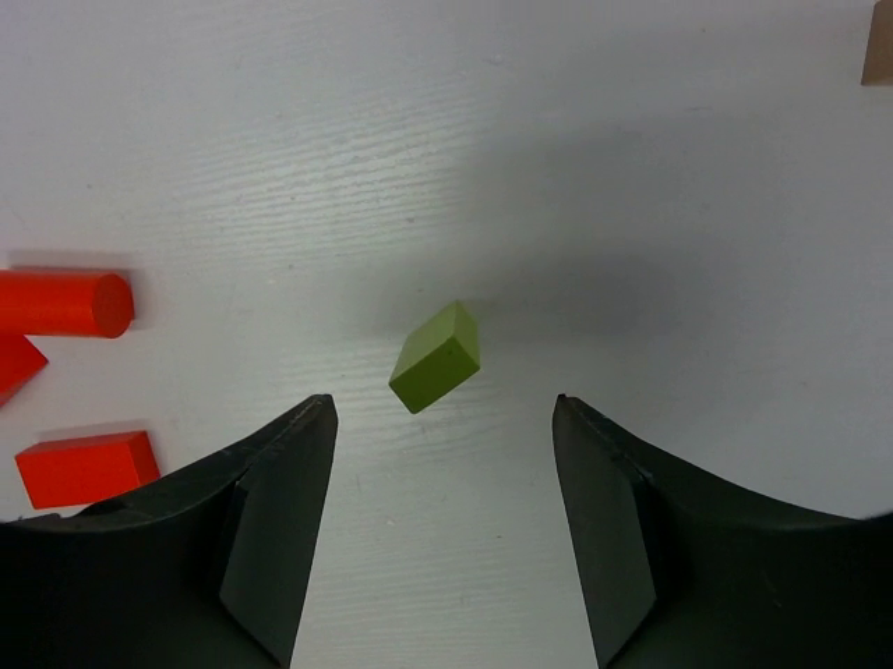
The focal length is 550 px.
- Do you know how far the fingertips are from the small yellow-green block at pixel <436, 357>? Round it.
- around 2 cm
